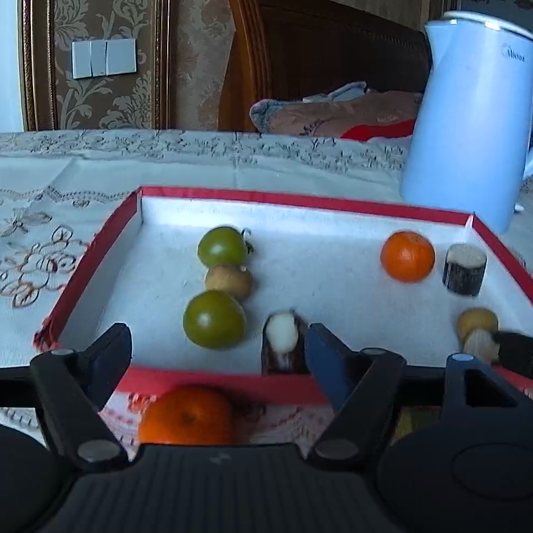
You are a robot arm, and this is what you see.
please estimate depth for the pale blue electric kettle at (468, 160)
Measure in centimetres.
36.9 cm.
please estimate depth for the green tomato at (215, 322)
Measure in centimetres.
22.0 cm.
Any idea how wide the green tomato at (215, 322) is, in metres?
0.036 m.
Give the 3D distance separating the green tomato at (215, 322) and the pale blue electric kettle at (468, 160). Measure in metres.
0.332 m.
